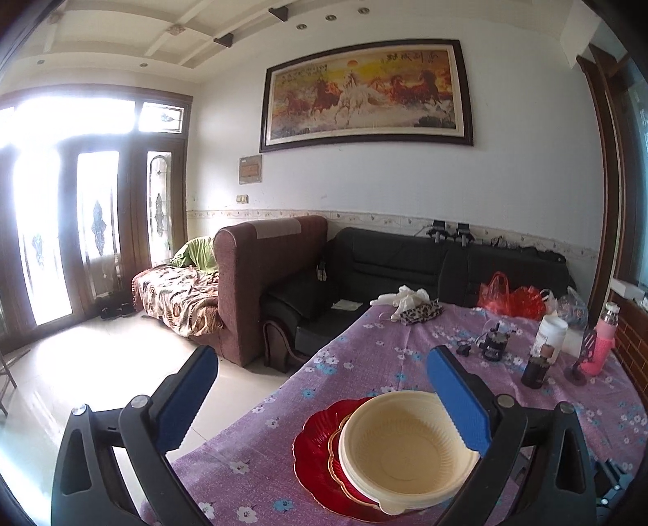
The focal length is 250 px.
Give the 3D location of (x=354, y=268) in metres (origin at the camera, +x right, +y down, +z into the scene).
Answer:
(0.209, 0.037, 1.739)

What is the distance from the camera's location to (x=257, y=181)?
2.366 meters

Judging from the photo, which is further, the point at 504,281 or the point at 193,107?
the point at 193,107

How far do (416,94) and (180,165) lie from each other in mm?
2819

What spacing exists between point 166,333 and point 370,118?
241.1 cm

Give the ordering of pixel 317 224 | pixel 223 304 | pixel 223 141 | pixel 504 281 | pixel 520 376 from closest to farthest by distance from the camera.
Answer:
pixel 520 376 < pixel 504 281 < pixel 223 304 < pixel 317 224 < pixel 223 141

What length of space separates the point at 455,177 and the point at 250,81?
7.663ft

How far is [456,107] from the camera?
4.586 ft

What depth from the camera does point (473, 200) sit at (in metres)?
1.522

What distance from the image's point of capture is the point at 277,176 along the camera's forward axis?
2.245m

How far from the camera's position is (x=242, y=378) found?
4.599 ft

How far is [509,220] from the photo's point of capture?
141.5 cm

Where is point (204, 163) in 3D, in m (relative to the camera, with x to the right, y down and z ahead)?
(-1.470, -1.246, 2.679)

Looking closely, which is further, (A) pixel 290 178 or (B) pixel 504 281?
(A) pixel 290 178

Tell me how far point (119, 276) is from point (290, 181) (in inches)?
87.48

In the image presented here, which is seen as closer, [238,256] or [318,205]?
[238,256]

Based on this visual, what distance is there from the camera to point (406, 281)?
1576 millimetres

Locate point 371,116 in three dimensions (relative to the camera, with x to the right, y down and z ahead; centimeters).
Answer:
(37.1, -115.3, 171.6)

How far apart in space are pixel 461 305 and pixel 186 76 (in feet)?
12.760

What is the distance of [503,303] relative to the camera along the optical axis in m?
1.024

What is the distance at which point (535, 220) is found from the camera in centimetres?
131.0

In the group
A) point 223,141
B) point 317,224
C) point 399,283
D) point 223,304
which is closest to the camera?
point 223,304

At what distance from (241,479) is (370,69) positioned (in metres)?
2.392
